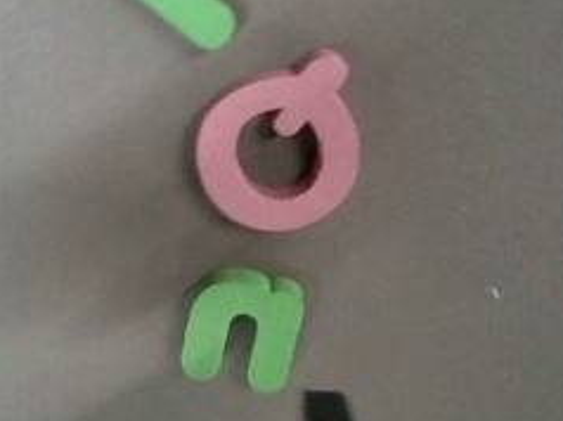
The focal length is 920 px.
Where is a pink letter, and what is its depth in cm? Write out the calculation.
Position in the image: (301, 95)
Endpoints: (202, 185), (354, 120)
Size in the image = sqrt((354 - 202)^2 + (185 - 120)^2) = 165 px
Real size ≈ 3.3 cm
Distance from the camera = focal length * real size / size in the image = 920 * 3.3 / 165 = 18.4 cm
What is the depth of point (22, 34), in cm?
18.9
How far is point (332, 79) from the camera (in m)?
0.182
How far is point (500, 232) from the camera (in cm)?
19.7
